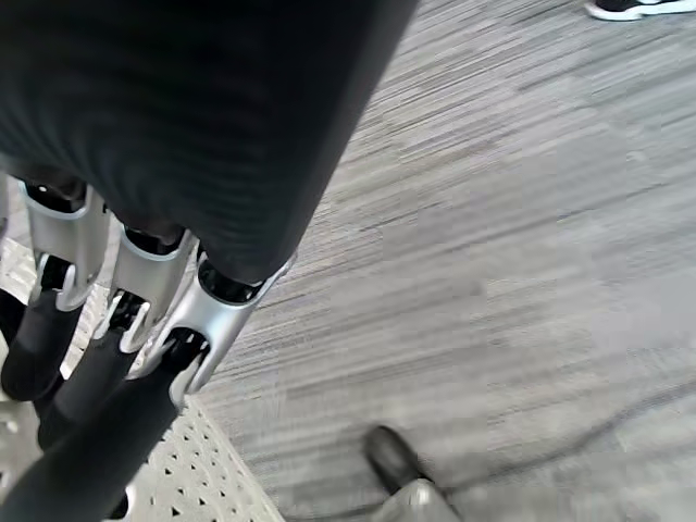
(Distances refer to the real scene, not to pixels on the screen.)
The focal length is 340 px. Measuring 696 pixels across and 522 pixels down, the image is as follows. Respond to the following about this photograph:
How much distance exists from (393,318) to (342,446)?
24.7 cm

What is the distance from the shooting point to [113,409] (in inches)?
2.80

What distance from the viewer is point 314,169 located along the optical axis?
2.19 inches

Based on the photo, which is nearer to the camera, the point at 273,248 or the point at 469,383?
the point at 273,248

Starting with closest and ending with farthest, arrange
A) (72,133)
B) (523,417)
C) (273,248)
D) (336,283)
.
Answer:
1. (72,133)
2. (273,248)
3. (523,417)
4. (336,283)

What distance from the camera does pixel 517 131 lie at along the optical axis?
26.78 inches

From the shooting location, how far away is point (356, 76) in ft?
0.143

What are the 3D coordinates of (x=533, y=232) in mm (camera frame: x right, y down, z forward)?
(359, -81, 614)

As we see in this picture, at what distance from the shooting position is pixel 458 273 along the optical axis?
0.642m

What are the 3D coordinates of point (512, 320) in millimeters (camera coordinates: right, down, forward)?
(307, 72, 585)

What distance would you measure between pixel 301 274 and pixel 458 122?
490 mm

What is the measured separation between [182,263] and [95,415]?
0.055 m

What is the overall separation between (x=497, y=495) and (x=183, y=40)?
0.652 m

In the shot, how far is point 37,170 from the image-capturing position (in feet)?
0.207

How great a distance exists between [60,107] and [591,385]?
669mm

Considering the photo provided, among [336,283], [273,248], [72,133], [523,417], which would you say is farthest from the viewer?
[336,283]

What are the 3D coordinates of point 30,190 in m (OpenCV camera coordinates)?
(-0.068, -0.020, 0.077)

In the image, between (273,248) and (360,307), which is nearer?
(273,248)

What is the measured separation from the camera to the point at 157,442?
0.237 ft

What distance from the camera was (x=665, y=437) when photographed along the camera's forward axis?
0.472 m

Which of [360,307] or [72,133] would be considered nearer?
[72,133]

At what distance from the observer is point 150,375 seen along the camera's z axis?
79mm

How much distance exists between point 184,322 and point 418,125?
31.72 inches
